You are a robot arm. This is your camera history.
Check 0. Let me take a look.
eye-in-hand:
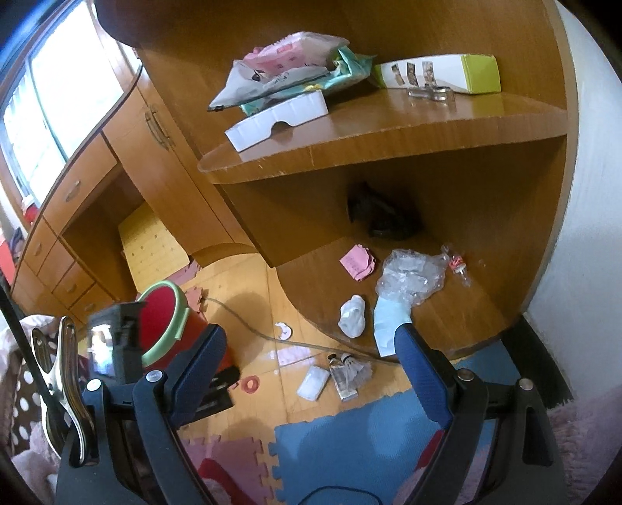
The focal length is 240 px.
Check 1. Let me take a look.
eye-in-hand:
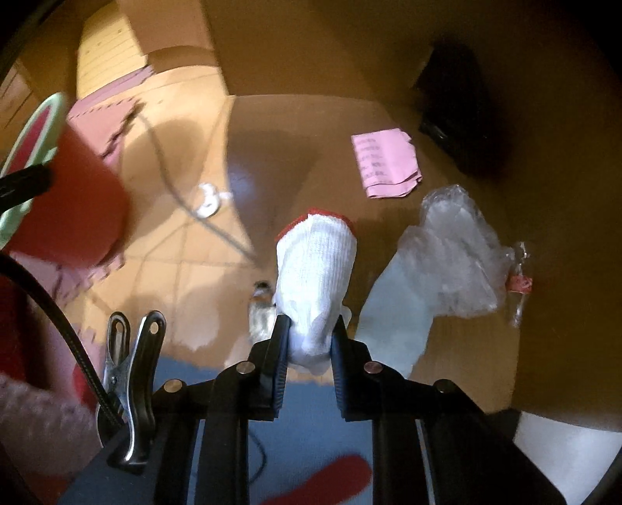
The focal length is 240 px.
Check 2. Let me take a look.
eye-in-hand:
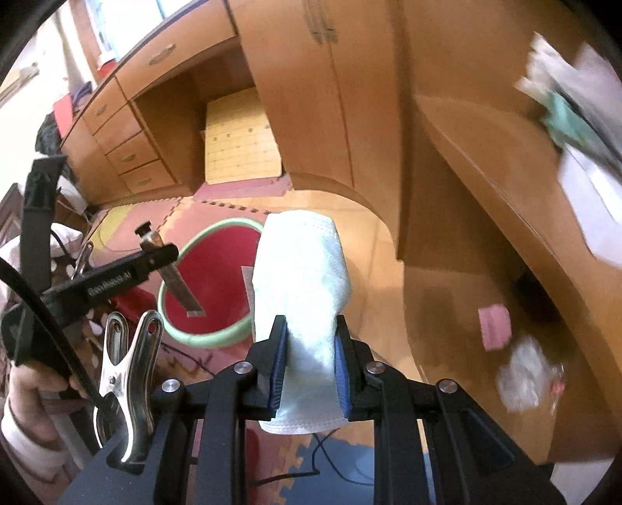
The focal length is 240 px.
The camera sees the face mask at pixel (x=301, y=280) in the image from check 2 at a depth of 0.12 m.
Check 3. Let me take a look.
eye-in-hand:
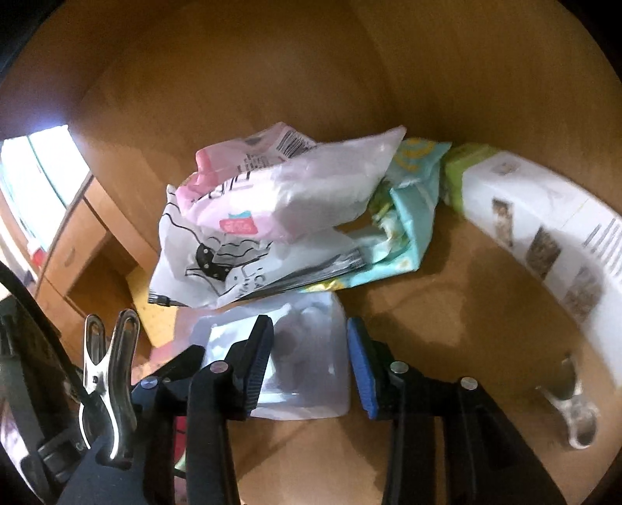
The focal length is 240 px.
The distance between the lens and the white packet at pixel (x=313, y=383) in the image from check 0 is 0.48 m.
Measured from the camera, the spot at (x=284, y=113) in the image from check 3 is 0.24 m away.
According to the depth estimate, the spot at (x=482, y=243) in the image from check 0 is 0.31 m from the camera.
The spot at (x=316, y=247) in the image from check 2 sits 0.12 m from the camera.
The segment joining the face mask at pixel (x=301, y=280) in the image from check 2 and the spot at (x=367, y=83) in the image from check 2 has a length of 0.39 m.
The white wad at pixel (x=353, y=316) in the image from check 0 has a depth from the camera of 0.40 m.
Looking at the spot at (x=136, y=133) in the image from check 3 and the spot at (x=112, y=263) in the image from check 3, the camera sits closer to the spot at (x=136, y=133) in the image from check 3.
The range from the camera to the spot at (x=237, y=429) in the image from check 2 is 0.05 m.
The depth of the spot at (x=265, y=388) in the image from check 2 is 0.07 m.
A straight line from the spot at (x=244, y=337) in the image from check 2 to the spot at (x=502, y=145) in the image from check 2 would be 0.37 m long.
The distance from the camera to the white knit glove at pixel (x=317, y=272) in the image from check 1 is 0.11 m.
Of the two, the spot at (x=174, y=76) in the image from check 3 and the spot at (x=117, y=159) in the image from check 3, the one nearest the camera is the spot at (x=174, y=76) in the image from check 3.
